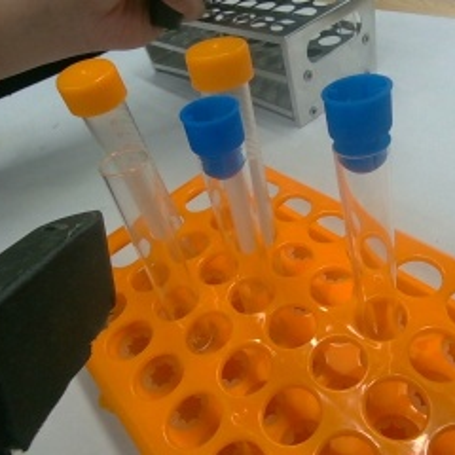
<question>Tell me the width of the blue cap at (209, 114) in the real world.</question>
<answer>15 mm</answer>
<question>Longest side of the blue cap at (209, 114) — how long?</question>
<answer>22 mm</answer>
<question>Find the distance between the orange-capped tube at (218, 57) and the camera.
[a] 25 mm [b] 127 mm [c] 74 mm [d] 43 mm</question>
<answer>[b] 127 mm</answer>
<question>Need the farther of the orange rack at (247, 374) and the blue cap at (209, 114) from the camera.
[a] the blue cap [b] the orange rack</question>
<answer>[b] the orange rack</answer>
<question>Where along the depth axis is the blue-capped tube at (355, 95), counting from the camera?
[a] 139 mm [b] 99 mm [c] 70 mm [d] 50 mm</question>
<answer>[b] 99 mm</answer>
